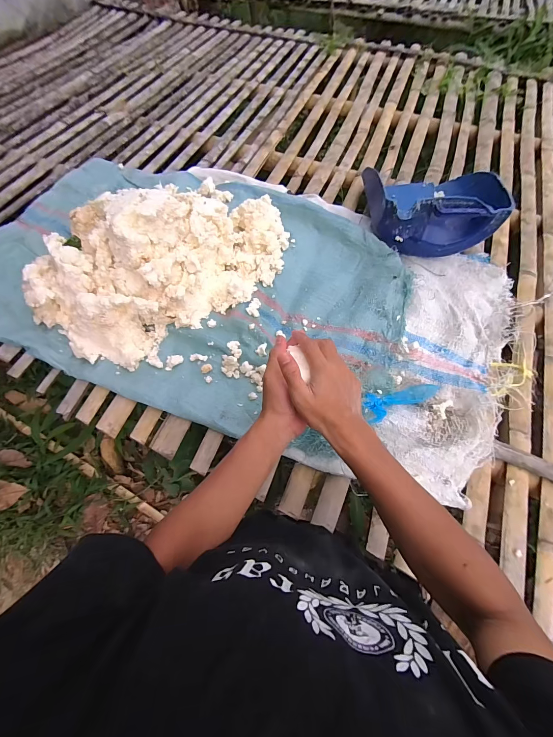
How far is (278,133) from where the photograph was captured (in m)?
1.072

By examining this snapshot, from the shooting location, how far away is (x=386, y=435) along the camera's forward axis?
58.0 centimetres

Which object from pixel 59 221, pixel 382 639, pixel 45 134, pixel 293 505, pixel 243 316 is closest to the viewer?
pixel 382 639

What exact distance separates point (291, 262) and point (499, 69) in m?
1.260

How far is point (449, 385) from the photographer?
62.7cm

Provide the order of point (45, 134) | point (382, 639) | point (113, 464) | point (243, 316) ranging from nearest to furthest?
point (382, 639)
point (243, 316)
point (45, 134)
point (113, 464)

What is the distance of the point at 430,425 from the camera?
59.5 cm

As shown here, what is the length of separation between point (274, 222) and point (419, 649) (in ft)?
2.654

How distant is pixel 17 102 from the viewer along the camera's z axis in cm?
112.2

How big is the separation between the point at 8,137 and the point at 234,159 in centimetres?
78.2

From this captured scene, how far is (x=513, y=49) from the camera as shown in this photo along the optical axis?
1.395 metres

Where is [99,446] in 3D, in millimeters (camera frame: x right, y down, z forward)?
(-788, 345, 1353)

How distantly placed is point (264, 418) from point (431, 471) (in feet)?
1.115

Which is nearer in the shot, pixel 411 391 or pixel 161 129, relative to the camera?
pixel 411 391

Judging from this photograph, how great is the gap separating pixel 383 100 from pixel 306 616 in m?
1.548

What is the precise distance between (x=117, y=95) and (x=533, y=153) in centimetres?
146.1

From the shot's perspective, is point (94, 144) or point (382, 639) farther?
point (94, 144)

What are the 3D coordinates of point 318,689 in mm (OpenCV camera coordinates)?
(23, 175, 170)

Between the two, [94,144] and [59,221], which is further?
[94,144]

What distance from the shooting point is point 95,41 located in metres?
1.350

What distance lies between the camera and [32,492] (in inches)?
49.35

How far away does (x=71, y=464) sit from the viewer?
1325 mm

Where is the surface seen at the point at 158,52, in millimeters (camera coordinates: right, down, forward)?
(-511, -1367, 1332)
